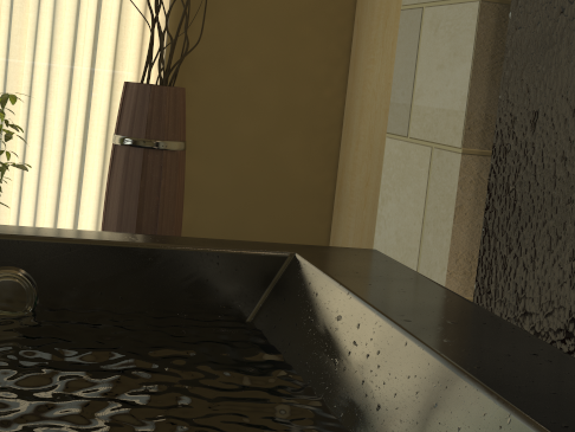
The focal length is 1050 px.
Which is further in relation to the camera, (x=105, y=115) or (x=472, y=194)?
(x=105, y=115)

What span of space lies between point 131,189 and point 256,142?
37.9 inches

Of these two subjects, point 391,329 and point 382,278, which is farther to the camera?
point 382,278

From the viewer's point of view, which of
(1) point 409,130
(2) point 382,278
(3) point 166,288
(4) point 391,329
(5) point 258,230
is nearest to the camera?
(4) point 391,329

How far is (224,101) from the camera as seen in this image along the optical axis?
3.88 metres

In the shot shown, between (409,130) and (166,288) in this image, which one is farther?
(409,130)

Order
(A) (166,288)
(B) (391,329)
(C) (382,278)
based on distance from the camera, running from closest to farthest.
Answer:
(B) (391,329)
(C) (382,278)
(A) (166,288)

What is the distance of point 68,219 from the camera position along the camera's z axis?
3.77 meters

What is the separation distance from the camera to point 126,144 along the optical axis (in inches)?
120

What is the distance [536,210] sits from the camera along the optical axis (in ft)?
6.06

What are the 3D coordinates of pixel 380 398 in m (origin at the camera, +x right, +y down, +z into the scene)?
(0.10, 0.20, 1.18)

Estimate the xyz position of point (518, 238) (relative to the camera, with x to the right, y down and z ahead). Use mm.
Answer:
(422, 41, 1904)

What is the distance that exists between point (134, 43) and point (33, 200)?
0.66 m

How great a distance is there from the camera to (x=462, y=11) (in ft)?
7.16

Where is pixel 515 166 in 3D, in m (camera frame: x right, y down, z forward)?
(0.42, -0.09, 1.94)

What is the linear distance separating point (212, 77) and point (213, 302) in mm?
2274

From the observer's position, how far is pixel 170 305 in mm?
1662

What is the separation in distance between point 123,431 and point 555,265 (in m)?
0.91

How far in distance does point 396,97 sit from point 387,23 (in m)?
1.14

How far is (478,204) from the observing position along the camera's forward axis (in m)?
2.16

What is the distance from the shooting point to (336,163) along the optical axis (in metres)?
4.02

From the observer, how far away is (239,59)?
387 cm

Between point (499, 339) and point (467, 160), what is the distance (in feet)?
3.13
